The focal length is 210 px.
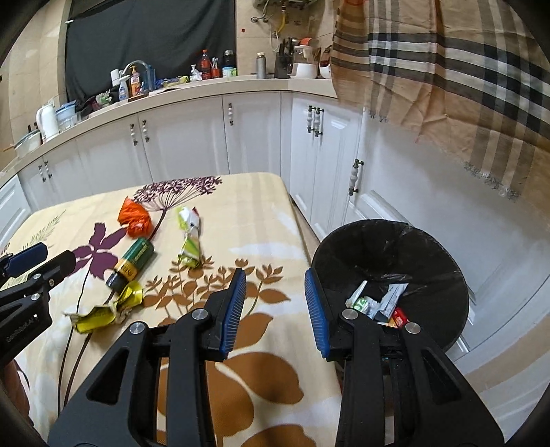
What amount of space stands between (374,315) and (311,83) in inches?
30.62

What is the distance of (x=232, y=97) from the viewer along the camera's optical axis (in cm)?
87.5

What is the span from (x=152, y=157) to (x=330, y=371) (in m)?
1.141

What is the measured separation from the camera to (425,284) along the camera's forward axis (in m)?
0.310

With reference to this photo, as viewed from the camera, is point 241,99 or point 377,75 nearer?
point 377,75

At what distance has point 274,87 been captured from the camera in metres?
0.881

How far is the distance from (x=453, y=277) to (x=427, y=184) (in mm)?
195

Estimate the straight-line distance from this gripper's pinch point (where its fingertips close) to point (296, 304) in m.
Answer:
0.048

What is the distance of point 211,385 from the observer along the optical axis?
0.356 feet

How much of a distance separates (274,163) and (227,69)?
844 mm

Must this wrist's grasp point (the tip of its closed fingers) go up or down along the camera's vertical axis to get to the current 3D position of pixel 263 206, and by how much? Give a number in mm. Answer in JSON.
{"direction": "up", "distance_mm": 57}

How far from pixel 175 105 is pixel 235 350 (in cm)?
104.1

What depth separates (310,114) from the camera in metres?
0.755

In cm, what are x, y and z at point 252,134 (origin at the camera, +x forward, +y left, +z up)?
(102.1, 12.1, 44.8)

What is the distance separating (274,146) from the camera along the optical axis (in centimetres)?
109.5

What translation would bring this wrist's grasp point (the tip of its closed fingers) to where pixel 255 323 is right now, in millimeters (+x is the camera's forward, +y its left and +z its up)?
(21, 17, -42)

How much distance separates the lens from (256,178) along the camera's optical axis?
33.9 centimetres

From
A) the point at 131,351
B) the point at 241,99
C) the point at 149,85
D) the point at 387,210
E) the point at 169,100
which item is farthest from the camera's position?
the point at 149,85

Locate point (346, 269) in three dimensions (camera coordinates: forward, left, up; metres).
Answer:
(0.364, -0.128, -0.086)

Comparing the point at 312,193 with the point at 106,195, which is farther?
the point at 312,193

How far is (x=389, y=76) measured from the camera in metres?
0.303

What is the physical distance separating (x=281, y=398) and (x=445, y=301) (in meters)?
0.312

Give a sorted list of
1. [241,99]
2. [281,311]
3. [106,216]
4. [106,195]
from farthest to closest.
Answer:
[241,99], [106,195], [106,216], [281,311]

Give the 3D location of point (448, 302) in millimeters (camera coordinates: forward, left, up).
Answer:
(239, -279, -131)

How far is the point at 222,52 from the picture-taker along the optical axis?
113.3 centimetres

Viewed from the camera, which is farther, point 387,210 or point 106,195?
point 387,210

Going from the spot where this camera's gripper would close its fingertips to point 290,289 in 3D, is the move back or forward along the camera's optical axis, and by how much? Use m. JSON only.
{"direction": "forward", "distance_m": 0.045}
